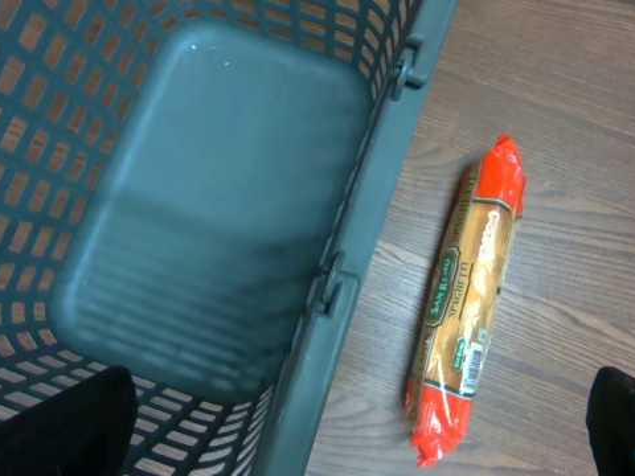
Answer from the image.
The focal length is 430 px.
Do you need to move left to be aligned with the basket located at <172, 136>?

yes

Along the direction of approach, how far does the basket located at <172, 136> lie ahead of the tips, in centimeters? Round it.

37cm

